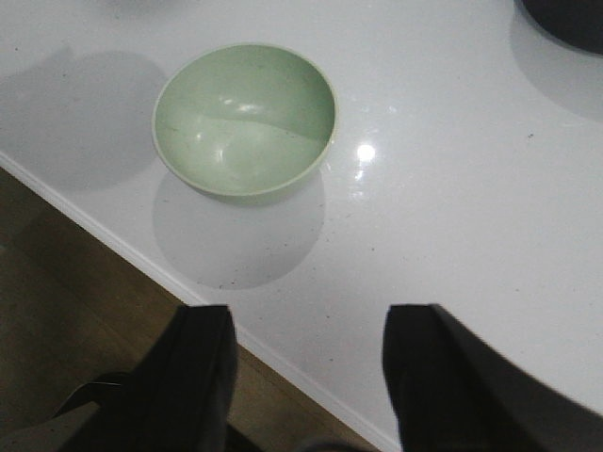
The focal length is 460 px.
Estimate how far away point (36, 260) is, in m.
1.138
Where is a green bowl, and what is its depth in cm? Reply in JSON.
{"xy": [243, 117], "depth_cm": 38.4}
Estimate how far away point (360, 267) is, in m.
0.344
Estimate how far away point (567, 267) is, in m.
0.342
